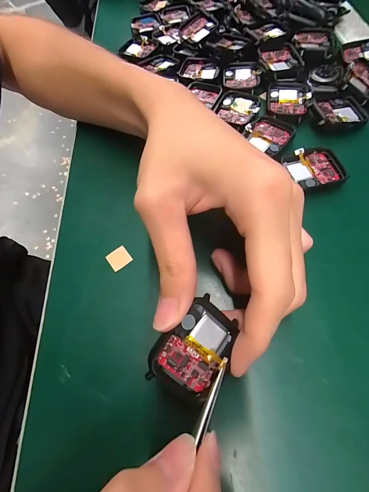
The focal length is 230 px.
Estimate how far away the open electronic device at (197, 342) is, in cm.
12.3
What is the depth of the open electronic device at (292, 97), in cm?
21.6
